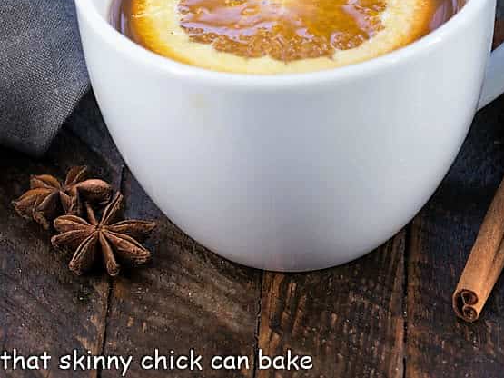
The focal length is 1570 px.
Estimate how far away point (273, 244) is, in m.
0.369
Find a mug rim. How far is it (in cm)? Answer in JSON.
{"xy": [274, 80], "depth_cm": 33.2}
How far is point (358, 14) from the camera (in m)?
0.368
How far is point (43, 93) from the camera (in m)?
0.417
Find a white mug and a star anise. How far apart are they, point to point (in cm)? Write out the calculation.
White mug: at (331, 118), depth ≈ 33.8 cm
Star anise: at (103, 238), depth ≈ 38.2 cm
Offset across the image ≈ 6.3 cm
Depth offset = 38.2 − 33.8 = 4.4 cm
Distance = √(offset across the image² + depth offset²) = √(6.3² + 4.4²) = 7.7 cm
